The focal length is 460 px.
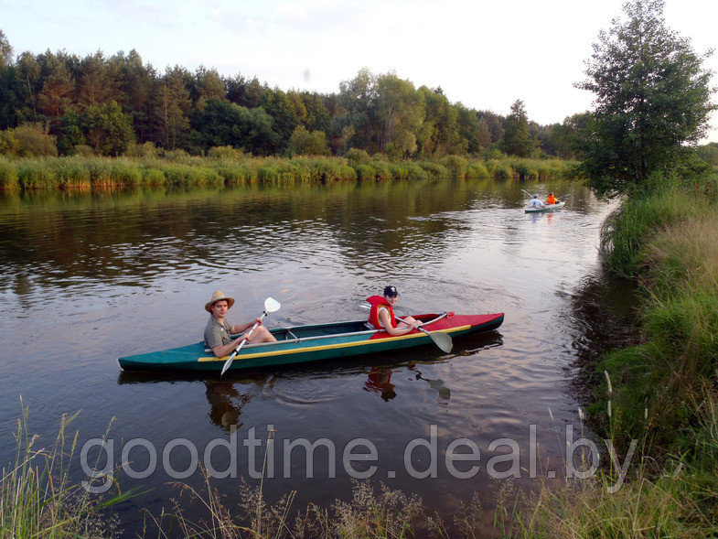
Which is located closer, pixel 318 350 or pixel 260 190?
pixel 318 350

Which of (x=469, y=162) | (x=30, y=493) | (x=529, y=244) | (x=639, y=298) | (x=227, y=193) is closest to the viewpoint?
(x=30, y=493)

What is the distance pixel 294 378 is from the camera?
629 centimetres

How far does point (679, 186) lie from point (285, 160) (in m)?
32.9

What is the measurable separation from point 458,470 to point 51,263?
462 inches

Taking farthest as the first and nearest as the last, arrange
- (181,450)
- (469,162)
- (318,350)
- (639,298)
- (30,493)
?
(469,162)
(639,298)
(318,350)
(181,450)
(30,493)

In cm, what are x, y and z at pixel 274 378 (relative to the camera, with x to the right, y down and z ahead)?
(-114, 147, 629)

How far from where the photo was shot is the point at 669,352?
15.1 ft

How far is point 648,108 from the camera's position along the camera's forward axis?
12289 millimetres

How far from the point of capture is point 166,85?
57281 millimetres

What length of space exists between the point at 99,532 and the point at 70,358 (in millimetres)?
3878

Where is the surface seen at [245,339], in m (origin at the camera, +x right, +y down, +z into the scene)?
(-1.52, 0.93, 6.24)

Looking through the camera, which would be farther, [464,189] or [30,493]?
[464,189]

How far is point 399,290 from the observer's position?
9875 mm

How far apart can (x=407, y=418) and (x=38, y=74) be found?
64694 mm

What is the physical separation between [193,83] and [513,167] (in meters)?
43.0

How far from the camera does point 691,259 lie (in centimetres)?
661

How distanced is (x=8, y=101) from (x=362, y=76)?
1565 inches

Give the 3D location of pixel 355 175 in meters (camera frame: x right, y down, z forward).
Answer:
(-0.34, -8.73, 43.06)

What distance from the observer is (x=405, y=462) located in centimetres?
452

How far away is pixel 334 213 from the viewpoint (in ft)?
71.5

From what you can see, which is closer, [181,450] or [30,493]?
[30,493]

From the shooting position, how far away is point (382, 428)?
16.7 ft
